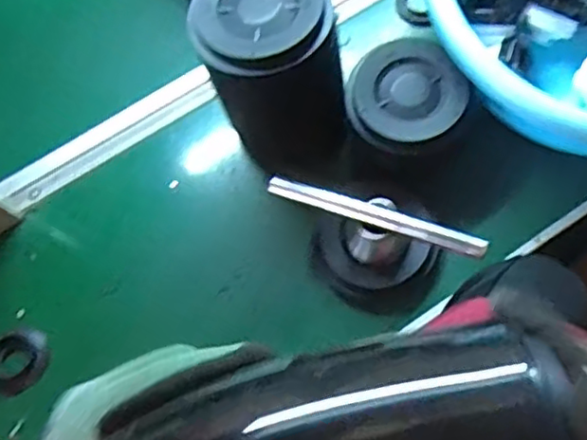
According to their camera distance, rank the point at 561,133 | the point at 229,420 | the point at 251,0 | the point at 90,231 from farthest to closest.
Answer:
the point at 90,231 → the point at 561,133 → the point at 251,0 → the point at 229,420

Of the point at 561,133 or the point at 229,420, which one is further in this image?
the point at 561,133

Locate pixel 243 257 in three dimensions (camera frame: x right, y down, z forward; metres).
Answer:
(-0.047, 0.035, 0.617)

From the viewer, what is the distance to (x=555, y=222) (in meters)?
0.595

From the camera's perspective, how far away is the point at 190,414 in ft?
0.953

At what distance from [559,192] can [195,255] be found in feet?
1.167

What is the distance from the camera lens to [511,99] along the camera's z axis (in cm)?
55.3

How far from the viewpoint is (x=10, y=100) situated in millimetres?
682

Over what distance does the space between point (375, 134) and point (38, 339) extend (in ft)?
1.138

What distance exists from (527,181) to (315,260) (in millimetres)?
222

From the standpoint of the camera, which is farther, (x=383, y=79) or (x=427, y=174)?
(x=427, y=174)

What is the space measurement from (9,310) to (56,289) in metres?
0.040

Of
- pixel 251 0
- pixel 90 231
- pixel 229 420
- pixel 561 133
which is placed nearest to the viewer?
pixel 229 420

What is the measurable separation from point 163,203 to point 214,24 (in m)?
0.194

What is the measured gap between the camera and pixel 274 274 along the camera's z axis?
0.612 meters

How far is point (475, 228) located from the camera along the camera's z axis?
0.623 m

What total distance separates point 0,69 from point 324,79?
12.88 inches

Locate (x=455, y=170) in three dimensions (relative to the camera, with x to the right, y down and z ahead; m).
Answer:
(0.163, -0.050, 0.628)

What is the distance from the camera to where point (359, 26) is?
0.664 metres

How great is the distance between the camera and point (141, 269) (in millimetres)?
614

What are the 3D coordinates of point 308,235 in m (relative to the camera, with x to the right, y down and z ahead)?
(0.015, 0.015, 0.608)

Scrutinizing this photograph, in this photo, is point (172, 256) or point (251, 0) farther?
point (172, 256)

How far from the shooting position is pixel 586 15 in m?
0.601
